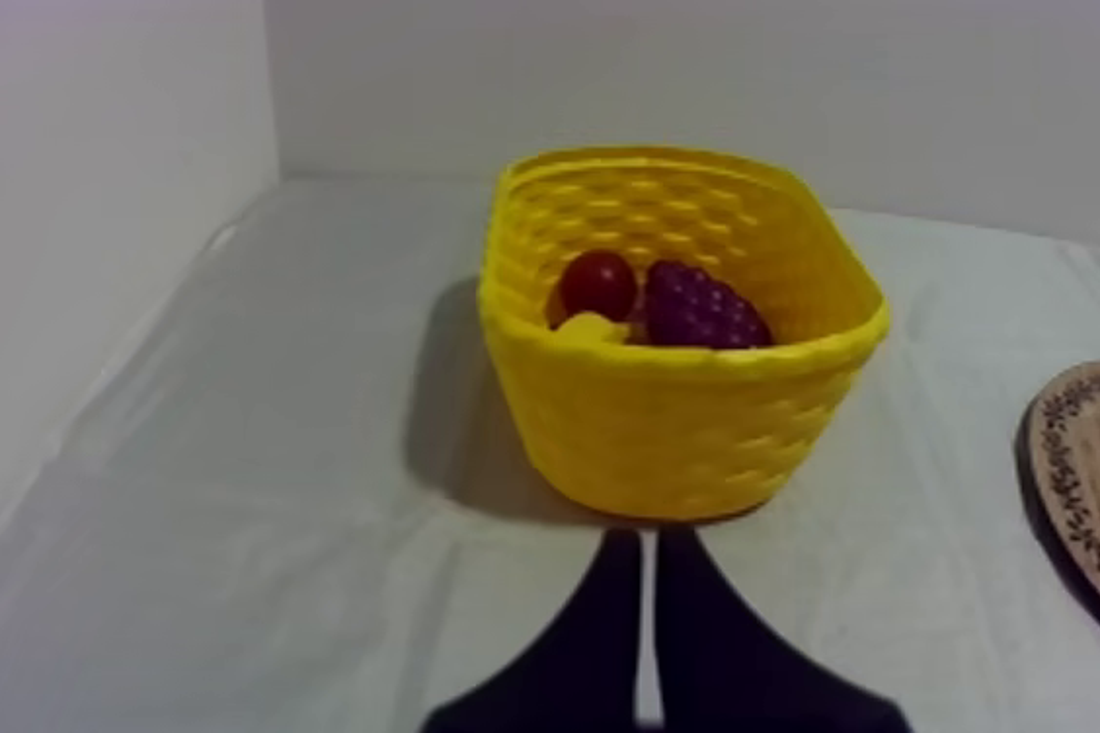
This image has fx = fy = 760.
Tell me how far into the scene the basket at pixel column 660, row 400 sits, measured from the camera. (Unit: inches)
I'd estimate 12.0 inches.
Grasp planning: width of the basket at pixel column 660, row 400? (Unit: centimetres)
17.6 centimetres or so.
